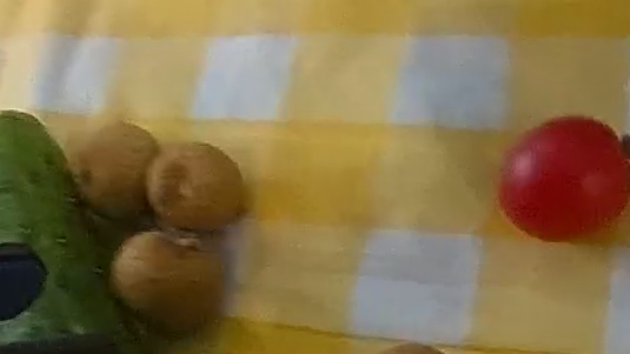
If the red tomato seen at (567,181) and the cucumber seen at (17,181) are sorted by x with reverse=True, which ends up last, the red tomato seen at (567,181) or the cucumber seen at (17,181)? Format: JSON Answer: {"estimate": "the cucumber"}
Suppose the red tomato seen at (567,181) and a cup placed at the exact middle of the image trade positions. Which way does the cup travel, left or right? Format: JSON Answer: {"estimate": "right"}
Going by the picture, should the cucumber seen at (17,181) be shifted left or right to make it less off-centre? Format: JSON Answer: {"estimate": "right"}
